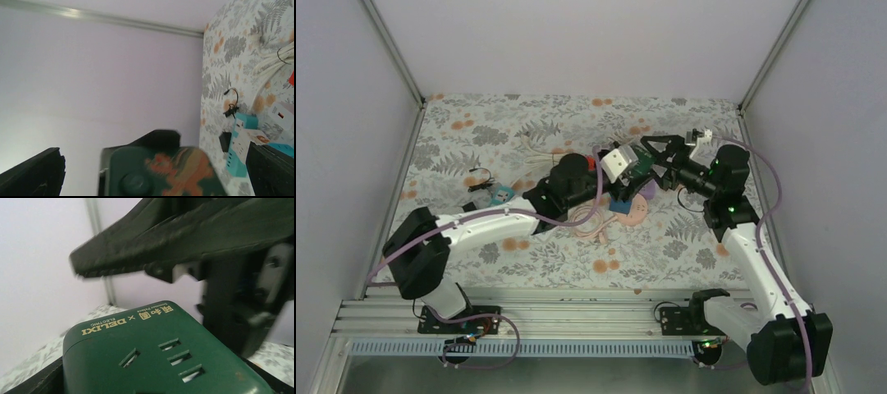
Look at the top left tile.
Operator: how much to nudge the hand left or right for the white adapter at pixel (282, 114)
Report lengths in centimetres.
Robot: 19.3 cm right
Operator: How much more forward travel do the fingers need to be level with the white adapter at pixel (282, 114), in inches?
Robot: 7.7 in
